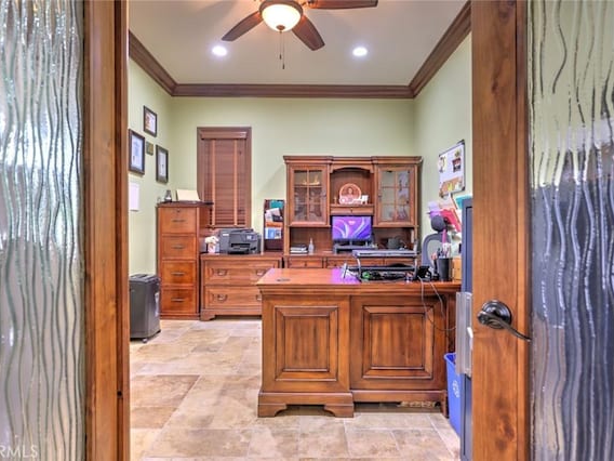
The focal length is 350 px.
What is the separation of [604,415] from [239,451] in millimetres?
1768

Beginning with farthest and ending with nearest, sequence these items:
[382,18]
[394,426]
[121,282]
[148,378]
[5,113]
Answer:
[382,18], [148,378], [394,426], [121,282], [5,113]

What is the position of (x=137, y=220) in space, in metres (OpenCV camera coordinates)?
(-1.99, -0.12, 4.16)

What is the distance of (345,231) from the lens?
491cm

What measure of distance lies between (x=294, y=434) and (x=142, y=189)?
3.36 meters

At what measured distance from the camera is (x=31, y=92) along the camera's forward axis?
74 cm

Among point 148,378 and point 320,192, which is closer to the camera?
point 148,378

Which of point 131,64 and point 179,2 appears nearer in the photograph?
point 179,2

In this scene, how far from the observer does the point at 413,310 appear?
234cm

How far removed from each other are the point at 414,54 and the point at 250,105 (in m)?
2.36

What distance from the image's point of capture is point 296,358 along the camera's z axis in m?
2.32

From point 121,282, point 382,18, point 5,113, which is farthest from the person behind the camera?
point 382,18

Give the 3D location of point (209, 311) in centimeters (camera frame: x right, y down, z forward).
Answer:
(-129, 107, 468)

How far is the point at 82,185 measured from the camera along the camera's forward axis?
80cm

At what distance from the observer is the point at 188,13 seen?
3392 millimetres

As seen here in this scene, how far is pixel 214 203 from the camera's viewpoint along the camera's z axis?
206 inches

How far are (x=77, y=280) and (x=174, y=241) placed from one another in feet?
13.1

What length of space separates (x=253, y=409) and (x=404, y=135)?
4259 mm

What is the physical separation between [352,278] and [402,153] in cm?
329

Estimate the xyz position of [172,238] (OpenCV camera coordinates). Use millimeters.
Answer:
(-1754, 106, 4621)

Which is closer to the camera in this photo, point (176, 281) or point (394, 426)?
point (394, 426)

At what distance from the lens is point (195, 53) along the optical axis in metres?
4.20

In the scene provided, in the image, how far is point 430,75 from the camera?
4.42 metres
